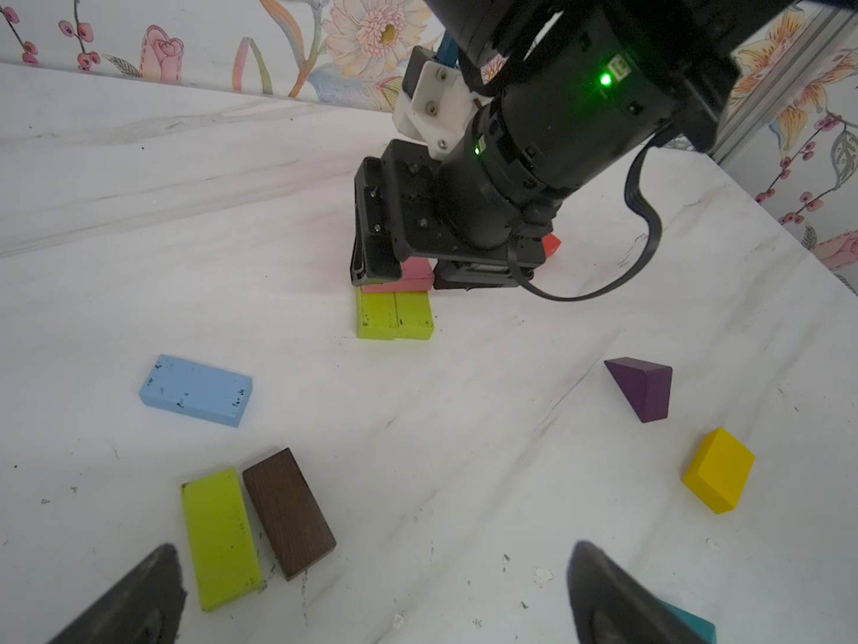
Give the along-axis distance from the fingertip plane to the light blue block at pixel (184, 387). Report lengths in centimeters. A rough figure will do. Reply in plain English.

Depth-wise, along the approach, the light blue block at pixel (184, 387) lies in front of the fingers by 15 cm.

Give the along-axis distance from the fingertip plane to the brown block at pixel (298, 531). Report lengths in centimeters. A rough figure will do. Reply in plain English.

Depth-wise, along the approach, the brown block at pixel (298, 531) lies in front of the fingers by 9 cm.

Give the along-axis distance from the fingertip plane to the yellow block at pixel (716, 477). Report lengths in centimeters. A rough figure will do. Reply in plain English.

Depth-wise, along the approach, the yellow block at pixel (716, 477) lies in front of the fingers by 15 cm.

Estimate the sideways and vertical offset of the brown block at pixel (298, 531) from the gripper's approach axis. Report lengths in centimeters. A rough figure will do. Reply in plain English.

The sideways and vertical offset from the gripper's axis to the brown block at pixel (298, 531) is 4 cm to the left and 10 cm down.

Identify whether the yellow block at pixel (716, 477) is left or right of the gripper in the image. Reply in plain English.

With the gripper as reference, the yellow block at pixel (716, 477) sits to the right.

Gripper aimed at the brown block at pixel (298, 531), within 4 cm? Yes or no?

no

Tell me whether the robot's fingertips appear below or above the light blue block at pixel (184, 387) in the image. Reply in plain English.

The robot's fingertips appear below the light blue block at pixel (184, 387) in the image.

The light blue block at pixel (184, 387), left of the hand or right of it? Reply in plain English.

Compared with the jaws, the light blue block at pixel (184, 387) is off to the left.

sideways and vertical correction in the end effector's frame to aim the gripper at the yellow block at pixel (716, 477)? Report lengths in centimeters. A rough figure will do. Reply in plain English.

The in-plane displacement from the gripper axis to the yellow block at pixel (716, 477) amounts to 25 cm to the right and 13 cm down.

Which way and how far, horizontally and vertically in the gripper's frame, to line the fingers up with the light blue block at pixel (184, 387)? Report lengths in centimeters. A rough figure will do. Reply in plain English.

The sideways and vertical offset from the gripper's axis to the light blue block at pixel (184, 387) is 12 cm to the left and 5 cm down.

